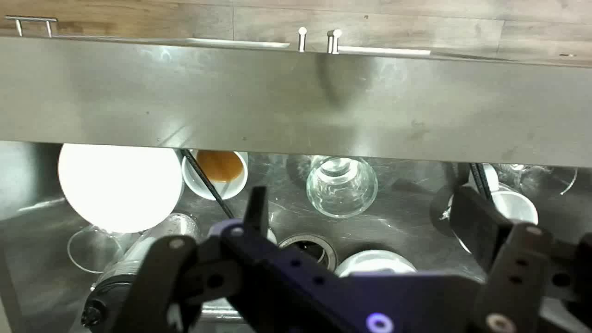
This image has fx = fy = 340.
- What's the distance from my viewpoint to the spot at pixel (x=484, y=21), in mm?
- ~1186 mm.
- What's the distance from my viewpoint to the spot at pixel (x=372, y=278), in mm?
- ~97 mm.
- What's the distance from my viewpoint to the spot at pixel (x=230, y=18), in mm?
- ~1199 mm.
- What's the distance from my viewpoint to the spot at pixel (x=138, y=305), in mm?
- ~83 mm.
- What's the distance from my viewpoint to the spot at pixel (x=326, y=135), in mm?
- ~322 mm.
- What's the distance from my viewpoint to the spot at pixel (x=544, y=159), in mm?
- ~330 mm.
